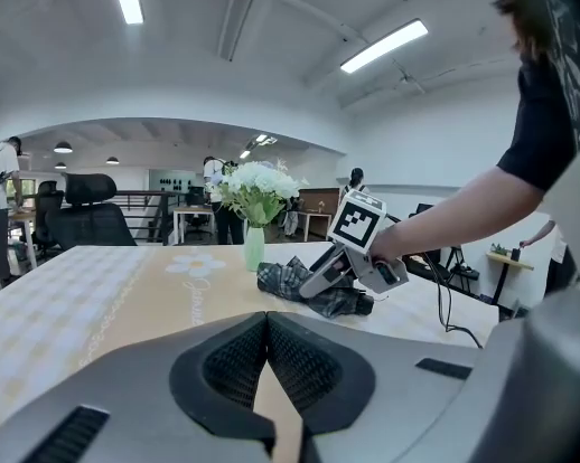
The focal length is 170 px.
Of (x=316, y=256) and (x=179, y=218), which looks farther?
(x=179, y=218)

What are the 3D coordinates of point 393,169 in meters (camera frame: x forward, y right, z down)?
(2.725, 1.842, -1.075)

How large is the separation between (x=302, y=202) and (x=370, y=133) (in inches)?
86.51

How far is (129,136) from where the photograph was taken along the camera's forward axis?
2941mm

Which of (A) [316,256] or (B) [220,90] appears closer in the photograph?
(A) [316,256]

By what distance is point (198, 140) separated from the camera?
4.13 meters

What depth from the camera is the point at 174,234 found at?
2.38m

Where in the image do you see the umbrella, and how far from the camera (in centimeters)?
(296, 279), 33.4 centimeters

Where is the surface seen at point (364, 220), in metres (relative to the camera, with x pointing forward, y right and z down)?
(0.237, 0.107, -0.015)

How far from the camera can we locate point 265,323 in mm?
98

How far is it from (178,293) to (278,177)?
330 mm

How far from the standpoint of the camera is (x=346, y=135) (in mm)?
3273

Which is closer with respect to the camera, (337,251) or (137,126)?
(337,251)

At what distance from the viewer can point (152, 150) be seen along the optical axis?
3557mm

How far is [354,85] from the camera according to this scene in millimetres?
2565

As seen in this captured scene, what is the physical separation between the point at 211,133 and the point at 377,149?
13.752 ft

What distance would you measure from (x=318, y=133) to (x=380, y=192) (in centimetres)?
160.1

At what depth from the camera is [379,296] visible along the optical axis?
15.50 inches
